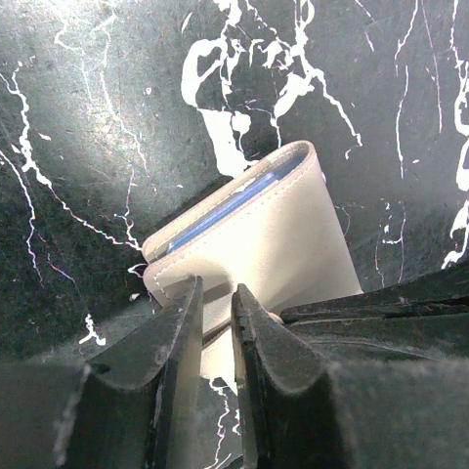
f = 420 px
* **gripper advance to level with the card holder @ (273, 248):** 1.6 centimetres
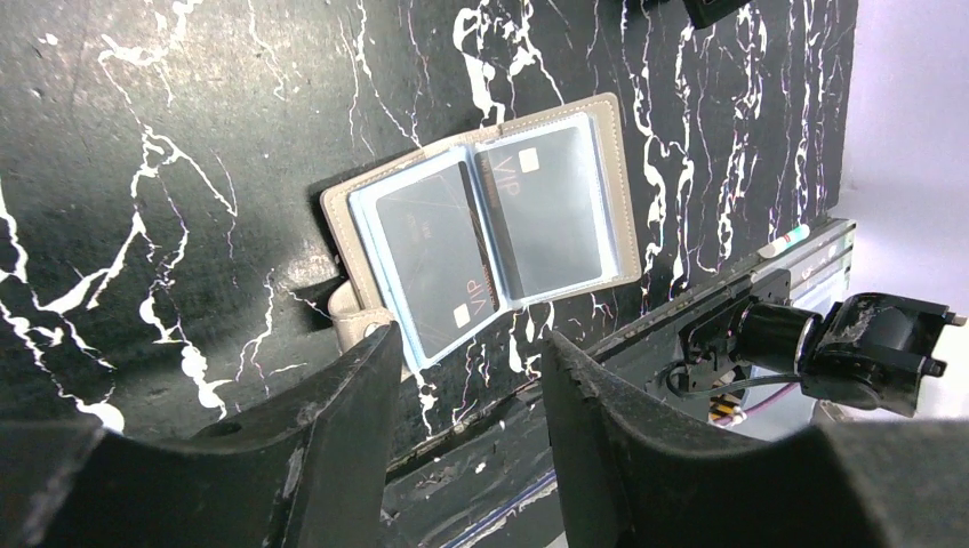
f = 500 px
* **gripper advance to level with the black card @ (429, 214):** 8.8 centimetres
